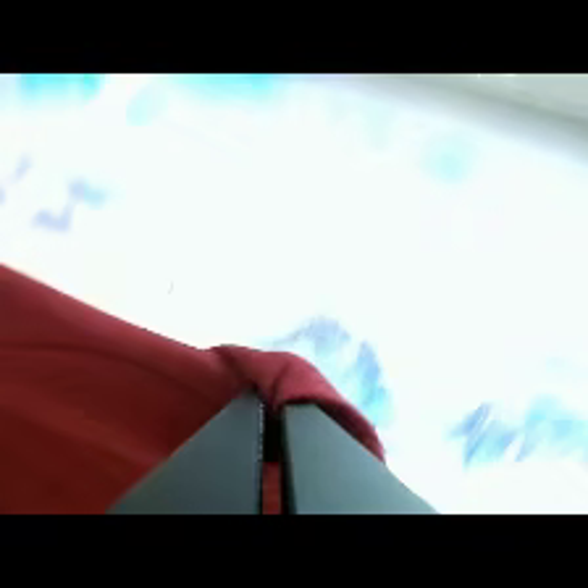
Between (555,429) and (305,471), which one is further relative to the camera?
(555,429)

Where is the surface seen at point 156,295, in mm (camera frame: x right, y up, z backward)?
(-132, 41, -802)

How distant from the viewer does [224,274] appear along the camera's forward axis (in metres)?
0.818

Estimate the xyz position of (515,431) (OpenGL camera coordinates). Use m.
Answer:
(0.317, -0.129, -0.733)

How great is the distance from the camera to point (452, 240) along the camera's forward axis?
0.829 metres

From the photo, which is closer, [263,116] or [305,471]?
[305,471]

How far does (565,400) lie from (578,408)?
0.054 ft

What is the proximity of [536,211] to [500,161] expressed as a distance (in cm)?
8.6

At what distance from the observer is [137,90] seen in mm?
861

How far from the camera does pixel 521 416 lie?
2.439 feet

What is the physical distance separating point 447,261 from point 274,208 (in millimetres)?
249

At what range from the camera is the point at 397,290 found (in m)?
0.822

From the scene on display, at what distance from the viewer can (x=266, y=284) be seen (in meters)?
0.816

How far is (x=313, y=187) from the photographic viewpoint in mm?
842

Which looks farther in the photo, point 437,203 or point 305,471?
point 437,203

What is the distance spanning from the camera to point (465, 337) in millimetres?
800

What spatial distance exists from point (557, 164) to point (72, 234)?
2.200 feet

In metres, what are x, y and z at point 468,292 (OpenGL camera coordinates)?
(0.289, 0.045, -0.817)

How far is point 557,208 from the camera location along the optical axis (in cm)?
81.5

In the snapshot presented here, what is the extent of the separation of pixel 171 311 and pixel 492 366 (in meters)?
0.423

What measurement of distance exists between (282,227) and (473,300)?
0.279 meters
